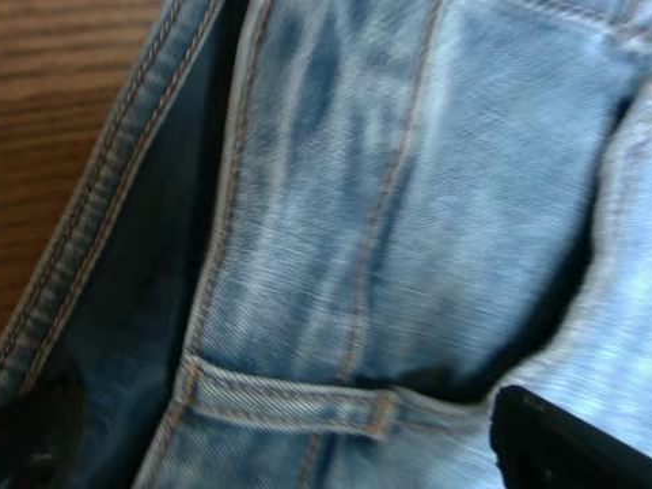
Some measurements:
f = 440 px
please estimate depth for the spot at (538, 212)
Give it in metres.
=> 0.121 m.
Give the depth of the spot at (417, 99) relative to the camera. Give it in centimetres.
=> 10.7 cm.
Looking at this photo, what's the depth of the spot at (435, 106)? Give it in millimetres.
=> 108 mm.
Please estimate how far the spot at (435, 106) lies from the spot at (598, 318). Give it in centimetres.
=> 7.4 cm.
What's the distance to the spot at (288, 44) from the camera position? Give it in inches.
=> 3.8 in.
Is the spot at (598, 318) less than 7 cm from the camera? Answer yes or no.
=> No.
